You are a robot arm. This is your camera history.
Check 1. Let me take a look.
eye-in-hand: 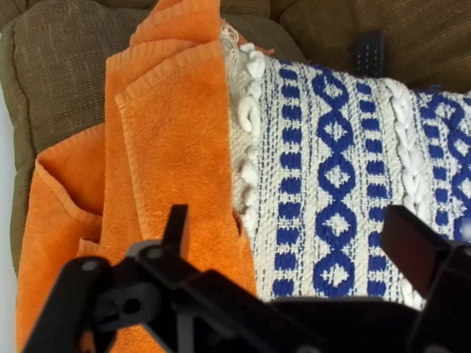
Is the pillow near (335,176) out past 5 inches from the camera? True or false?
True.
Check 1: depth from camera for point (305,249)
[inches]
12.1 inches.
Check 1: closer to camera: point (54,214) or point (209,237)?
Point (209,237).
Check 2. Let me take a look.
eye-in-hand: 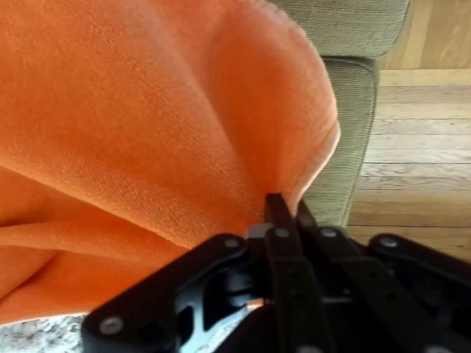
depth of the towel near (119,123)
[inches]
7.1 inches.
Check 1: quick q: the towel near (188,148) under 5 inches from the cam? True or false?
False.
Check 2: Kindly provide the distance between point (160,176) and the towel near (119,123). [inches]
1.4 inches.
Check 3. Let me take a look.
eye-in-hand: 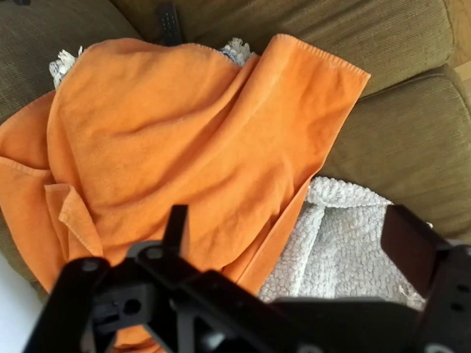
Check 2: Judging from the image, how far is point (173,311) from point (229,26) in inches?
6.4 inches.
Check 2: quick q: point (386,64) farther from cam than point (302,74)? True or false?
True.
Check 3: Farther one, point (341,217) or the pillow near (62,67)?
Point (341,217).
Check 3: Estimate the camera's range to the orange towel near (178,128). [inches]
24.3 inches.
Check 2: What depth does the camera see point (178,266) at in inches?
4.2 inches.
